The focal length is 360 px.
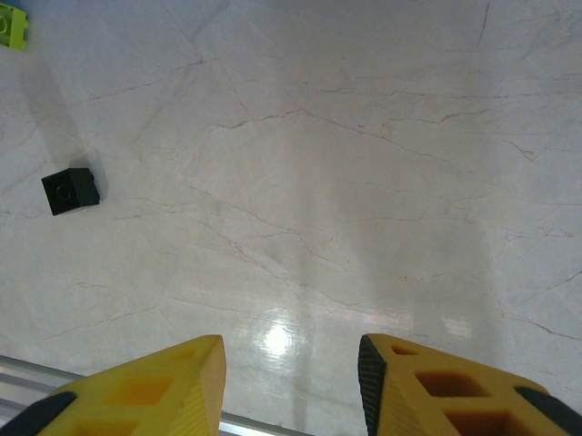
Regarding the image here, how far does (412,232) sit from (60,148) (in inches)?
11.55

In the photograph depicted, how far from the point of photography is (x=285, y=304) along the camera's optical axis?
0.269 meters

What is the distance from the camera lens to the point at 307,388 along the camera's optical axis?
0.275 m

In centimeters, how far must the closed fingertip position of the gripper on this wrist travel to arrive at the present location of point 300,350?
19.1

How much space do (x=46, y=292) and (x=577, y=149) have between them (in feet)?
1.407

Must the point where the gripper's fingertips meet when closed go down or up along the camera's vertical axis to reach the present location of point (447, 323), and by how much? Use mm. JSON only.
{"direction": "down", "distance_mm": 35}

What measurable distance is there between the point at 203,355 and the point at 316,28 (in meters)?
0.223

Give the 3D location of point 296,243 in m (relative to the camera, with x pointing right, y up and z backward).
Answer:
(0.007, -0.018, -0.260)

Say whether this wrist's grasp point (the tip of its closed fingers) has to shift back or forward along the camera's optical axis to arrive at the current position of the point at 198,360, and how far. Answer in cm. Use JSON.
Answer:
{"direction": "back", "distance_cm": 1.8}

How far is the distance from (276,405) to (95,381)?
25.0 cm

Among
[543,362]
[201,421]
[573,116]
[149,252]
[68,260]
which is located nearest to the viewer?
[201,421]

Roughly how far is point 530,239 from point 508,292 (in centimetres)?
3.7

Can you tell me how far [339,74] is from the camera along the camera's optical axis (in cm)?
23.4

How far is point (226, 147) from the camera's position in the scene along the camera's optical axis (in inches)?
10.34

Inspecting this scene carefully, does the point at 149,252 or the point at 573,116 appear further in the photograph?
the point at 149,252

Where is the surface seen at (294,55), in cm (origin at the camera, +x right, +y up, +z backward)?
(0.5, 11.0, -24.0)

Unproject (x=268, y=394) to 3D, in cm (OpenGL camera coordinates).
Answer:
(-1.4, -14.1, -28.6)

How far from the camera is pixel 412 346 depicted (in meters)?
0.081

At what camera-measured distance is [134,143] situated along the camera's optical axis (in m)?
0.283

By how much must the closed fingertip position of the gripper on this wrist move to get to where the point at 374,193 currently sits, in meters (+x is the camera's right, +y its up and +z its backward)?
(0.057, 0.053, -0.147)

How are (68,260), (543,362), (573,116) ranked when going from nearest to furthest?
(573,116) → (543,362) → (68,260)

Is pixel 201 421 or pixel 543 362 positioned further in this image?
pixel 543 362

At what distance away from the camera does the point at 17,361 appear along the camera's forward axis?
0.358 m

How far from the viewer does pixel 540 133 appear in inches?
8.20

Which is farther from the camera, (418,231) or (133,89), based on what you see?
(133,89)

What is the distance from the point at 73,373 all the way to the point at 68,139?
0.221m

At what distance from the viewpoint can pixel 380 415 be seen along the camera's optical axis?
0.247ft
